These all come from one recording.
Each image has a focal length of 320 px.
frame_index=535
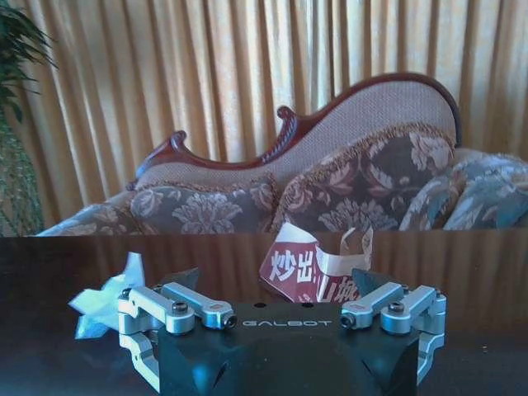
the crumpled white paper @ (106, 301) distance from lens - 0.28 meters.
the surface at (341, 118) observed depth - 1.52 meters.
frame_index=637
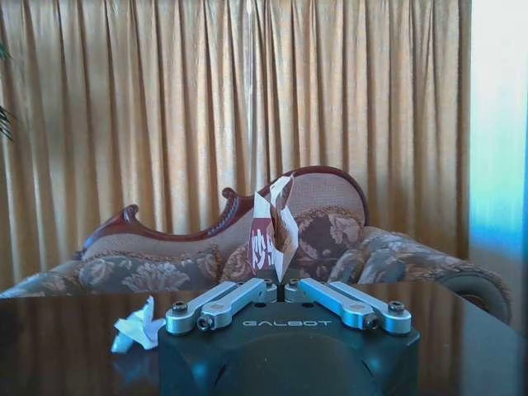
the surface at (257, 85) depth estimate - 2.35 meters.
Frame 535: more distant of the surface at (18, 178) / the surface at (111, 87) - The surface at (111, 87).
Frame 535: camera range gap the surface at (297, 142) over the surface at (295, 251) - 1.27 meters.
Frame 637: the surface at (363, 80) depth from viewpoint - 2.40 meters.
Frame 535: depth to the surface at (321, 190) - 1.36 meters.
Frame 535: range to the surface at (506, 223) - 0.72 meters.
